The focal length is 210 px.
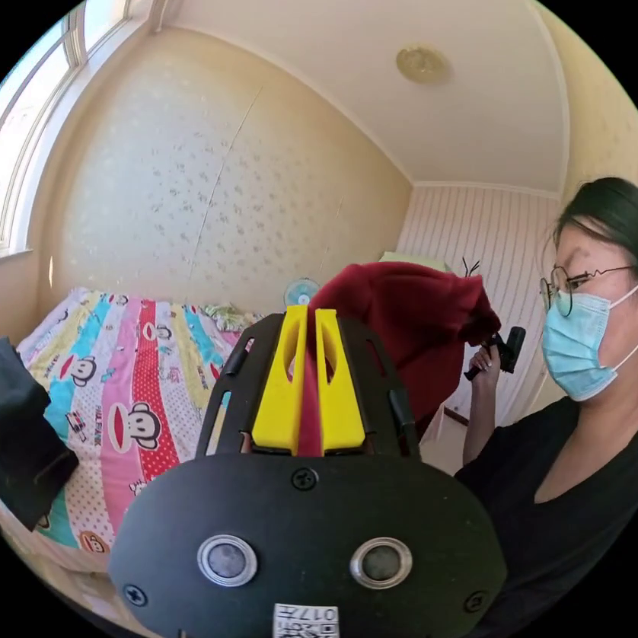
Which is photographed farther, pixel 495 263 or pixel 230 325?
pixel 495 263

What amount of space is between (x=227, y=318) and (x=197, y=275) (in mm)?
465

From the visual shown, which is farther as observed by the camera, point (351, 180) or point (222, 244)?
point (351, 180)

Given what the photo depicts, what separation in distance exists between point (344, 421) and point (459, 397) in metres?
2.88

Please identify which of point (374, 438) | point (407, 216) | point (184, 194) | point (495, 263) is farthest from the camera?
point (407, 216)

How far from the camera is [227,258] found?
1.65 meters

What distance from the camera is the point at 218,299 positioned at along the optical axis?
67.94 inches

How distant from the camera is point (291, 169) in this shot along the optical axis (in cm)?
167.1

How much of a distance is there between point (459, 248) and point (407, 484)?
309.0cm

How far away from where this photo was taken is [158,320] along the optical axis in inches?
44.52

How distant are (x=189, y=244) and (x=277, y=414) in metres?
1.77

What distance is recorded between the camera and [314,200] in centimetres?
195.1

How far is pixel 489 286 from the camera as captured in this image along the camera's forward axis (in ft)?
6.83

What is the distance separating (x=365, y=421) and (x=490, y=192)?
3441mm

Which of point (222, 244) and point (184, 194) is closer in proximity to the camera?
point (184, 194)

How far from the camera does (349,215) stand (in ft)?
7.49

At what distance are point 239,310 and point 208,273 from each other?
453mm

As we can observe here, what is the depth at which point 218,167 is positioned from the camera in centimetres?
129.4

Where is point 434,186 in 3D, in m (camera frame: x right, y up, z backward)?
(1.744, 1.954, -2.569)

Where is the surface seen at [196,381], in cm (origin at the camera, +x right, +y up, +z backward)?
(-51.2, -26.8, -79.4)

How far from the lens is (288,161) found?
1.62 metres

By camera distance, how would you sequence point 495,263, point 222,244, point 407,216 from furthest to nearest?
point 407,216 > point 495,263 > point 222,244

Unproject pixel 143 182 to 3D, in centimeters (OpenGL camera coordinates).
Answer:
(-122.6, 94.8, -99.3)
